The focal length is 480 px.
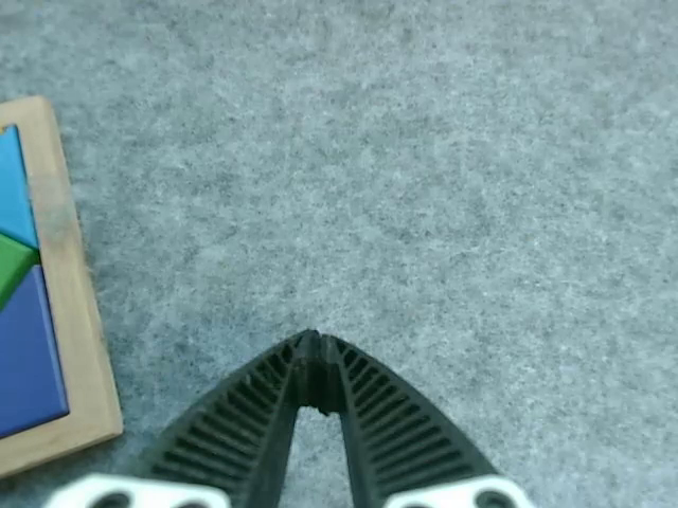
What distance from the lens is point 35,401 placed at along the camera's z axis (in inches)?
5.28

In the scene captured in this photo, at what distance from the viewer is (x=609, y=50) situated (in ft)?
0.652

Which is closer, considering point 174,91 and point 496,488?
point 496,488

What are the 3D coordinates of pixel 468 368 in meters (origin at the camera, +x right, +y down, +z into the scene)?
(0.038, 0.037, 0.154)

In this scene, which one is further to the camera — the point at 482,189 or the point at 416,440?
the point at 482,189

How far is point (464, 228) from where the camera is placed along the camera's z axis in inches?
6.67

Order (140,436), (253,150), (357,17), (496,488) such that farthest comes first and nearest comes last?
1. (357,17)
2. (253,150)
3. (140,436)
4. (496,488)

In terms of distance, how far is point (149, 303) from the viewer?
154 millimetres

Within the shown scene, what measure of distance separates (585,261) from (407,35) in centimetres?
11.3

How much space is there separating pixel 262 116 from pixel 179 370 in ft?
0.312

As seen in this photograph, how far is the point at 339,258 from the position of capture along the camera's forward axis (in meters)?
0.163

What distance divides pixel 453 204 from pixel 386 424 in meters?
0.099

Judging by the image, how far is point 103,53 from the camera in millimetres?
184

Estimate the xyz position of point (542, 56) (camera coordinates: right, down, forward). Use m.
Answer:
(0.078, -0.081, 0.196)

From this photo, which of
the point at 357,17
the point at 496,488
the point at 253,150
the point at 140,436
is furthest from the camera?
the point at 357,17

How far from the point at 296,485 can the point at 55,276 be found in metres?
0.097

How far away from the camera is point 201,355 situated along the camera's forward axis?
15.0 centimetres

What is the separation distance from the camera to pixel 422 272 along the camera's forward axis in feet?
0.536

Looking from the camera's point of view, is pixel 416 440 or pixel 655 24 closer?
pixel 416 440

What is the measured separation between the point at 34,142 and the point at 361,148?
0.367 ft

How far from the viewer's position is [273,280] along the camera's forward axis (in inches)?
6.25

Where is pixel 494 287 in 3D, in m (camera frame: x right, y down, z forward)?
(0.049, 0.011, 0.163)

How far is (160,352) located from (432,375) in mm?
86
